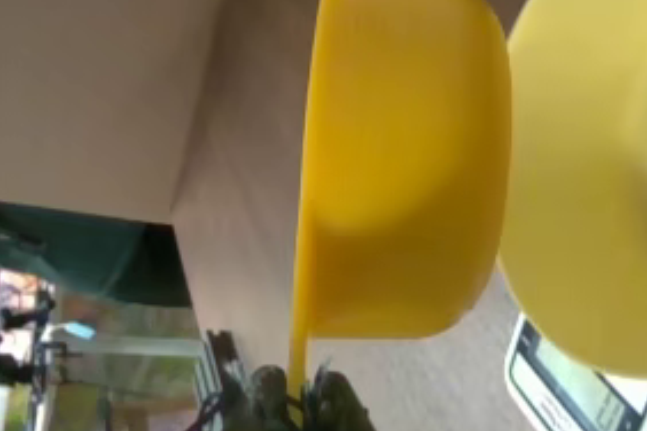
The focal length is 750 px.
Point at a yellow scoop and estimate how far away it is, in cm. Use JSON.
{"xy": [404, 154], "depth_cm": 10.2}
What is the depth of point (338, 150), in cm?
10.1
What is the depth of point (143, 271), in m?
1.181
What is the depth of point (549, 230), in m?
0.223
